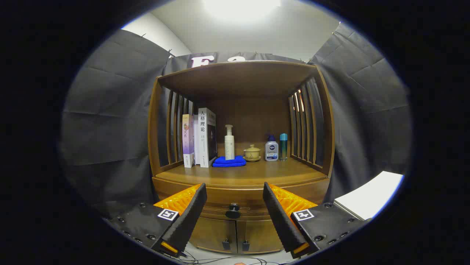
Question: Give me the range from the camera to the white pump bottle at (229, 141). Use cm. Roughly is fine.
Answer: 53 cm

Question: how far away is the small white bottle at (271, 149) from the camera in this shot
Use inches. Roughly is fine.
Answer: 21 in

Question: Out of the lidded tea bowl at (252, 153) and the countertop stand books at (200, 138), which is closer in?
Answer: The countertop stand books

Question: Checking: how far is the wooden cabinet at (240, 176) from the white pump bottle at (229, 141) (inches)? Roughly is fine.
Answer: 9 in

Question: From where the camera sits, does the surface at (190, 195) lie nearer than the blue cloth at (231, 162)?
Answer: Yep

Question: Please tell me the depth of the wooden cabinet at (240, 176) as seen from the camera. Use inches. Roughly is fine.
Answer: 14 in

